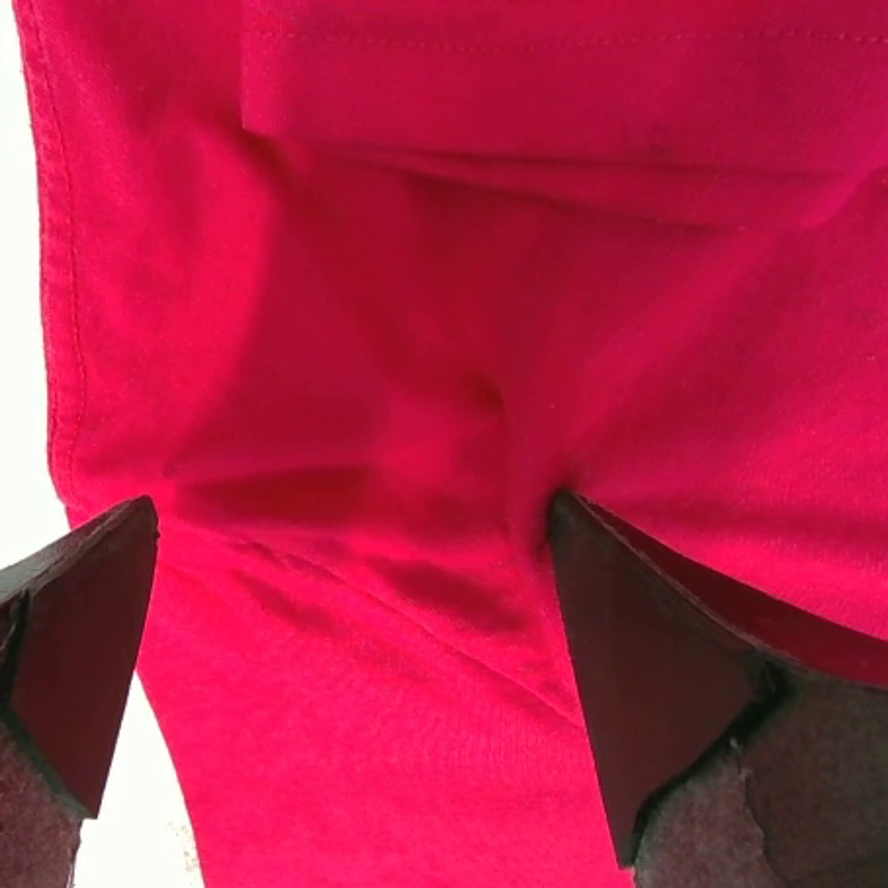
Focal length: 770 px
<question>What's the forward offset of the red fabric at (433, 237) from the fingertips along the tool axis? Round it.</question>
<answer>approximately 3 cm</answer>
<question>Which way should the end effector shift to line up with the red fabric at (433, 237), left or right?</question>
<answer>right</answer>
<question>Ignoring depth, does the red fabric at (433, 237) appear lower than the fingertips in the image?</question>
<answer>no</answer>
